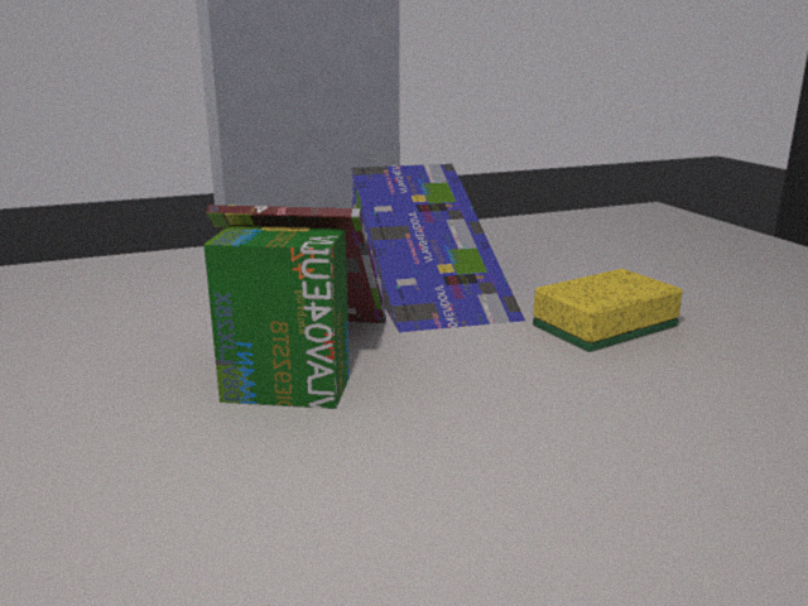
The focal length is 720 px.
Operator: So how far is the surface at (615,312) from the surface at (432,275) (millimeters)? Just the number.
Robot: 139
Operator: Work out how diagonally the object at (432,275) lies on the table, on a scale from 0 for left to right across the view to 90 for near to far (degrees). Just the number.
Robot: 77
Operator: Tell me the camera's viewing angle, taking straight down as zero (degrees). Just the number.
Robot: 70
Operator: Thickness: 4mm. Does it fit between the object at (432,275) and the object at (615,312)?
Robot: yep
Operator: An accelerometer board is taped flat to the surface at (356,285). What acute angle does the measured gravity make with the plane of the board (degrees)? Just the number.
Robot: 44
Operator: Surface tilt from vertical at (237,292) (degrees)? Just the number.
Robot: 0
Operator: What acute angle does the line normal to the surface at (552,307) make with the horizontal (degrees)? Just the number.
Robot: 0
